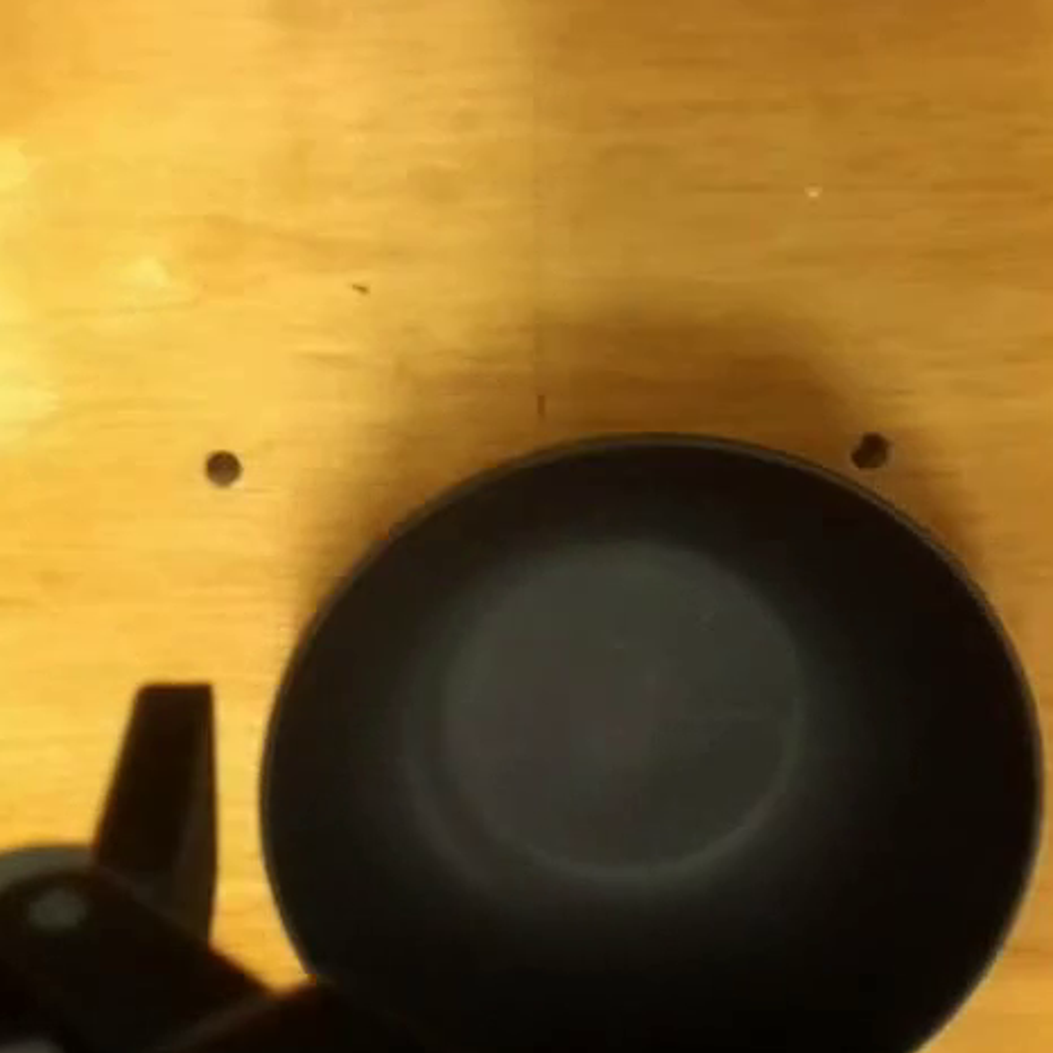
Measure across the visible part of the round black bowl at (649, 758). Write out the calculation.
True span ≈ 17.2 cm
Opposite edges: (263, 787), (1038, 752)
Apparent span = √((1038 - 263)² + (787 - 752)²) = 776 px
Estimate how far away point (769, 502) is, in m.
0.380
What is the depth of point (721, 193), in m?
0.397
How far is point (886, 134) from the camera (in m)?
0.390
